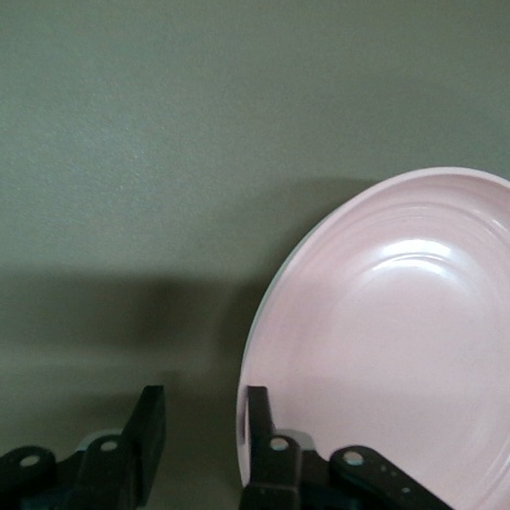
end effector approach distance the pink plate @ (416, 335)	4.4 centimetres
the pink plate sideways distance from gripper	Right 10.0 centimetres
